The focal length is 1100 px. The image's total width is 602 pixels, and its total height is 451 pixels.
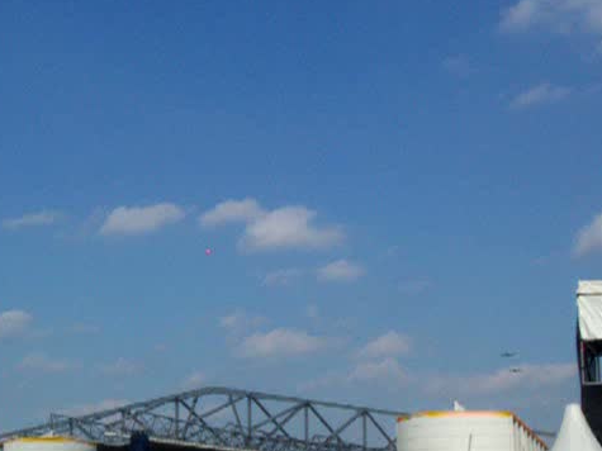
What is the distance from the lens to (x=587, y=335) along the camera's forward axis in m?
50.6

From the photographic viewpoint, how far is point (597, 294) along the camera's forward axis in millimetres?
50921

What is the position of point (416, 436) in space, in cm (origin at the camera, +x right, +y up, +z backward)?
(565, -1034, -5378)

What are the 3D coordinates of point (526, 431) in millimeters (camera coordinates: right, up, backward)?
(12049, -11007, -58817)

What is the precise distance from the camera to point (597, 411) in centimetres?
5241

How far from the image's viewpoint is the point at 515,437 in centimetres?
5403

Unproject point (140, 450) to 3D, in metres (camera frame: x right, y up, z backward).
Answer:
(-3.32, -4.64, -22.44)

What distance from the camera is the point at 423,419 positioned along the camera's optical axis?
53.7 metres

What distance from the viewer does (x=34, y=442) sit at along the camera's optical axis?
65.7m

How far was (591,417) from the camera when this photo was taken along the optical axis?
52670mm

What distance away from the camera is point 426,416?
53.6m

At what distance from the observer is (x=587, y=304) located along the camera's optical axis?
51.1 meters
